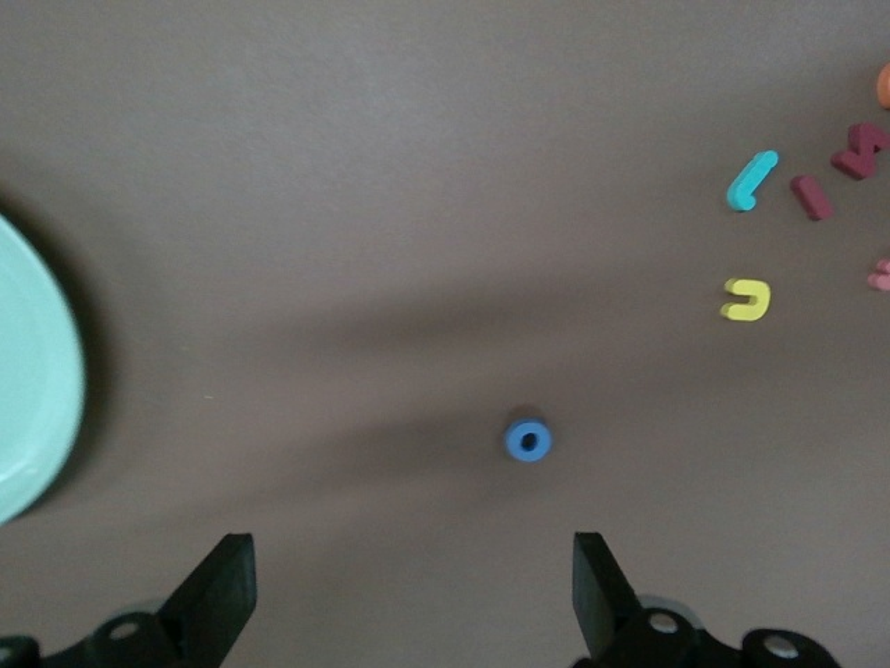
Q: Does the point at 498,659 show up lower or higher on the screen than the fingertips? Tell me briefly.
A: In the photo, the point at 498,659 appears lower than the fingertips.
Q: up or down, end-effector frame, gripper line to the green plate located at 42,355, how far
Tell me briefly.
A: Should be 1.8 in up.
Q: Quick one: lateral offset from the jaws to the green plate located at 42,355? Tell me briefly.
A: Estimate: 7.6 in to the left.
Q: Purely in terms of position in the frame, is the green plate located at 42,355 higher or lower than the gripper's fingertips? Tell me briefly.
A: The green plate located at 42,355 is higher in the frame.
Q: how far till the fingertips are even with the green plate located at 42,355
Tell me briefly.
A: Around 4.1 in forward.
